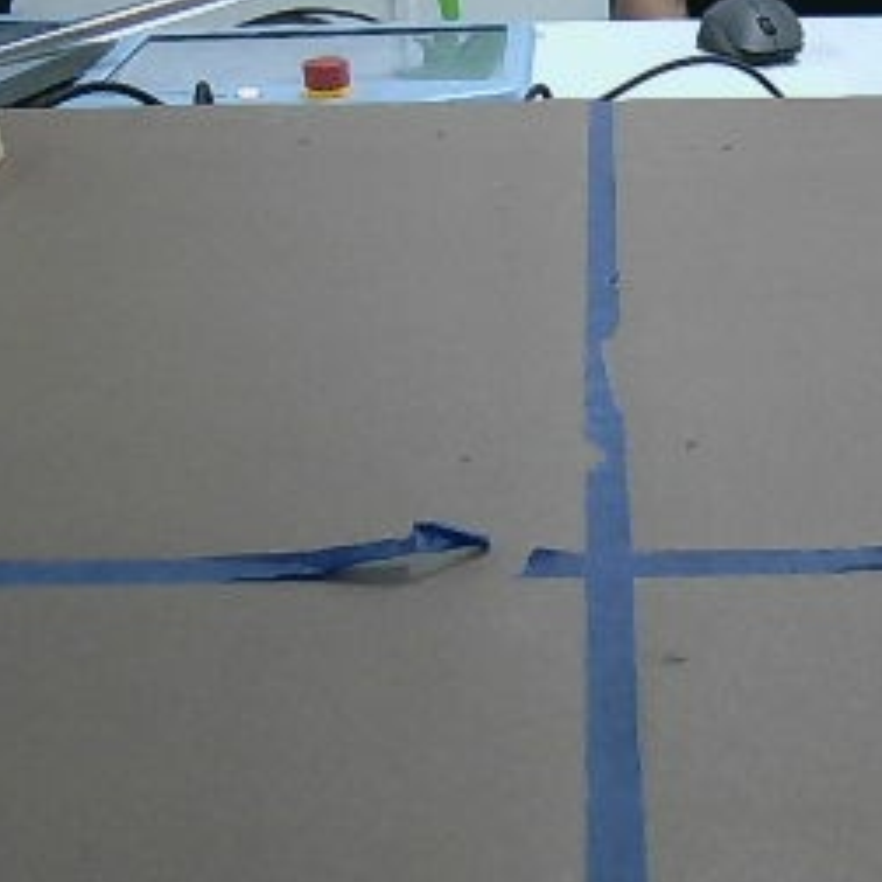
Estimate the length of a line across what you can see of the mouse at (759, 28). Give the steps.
Physical span: about 7.9 cm
Opposite edges: (698, 28), (799, 28)
Span in the image = 799 - 698 = 101 px
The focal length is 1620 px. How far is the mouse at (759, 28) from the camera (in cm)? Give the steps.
Distance = focal length * physical span / span in the image = 1620 * 7.9 / 101 = 126.7 cm
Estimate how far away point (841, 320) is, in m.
0.468
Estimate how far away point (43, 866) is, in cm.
26.2
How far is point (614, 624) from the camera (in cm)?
32.5
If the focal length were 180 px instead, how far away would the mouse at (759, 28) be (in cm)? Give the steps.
Distance = focal length * physical span / span in the image = 180 * 7.9 / 101 = 14.1 cm
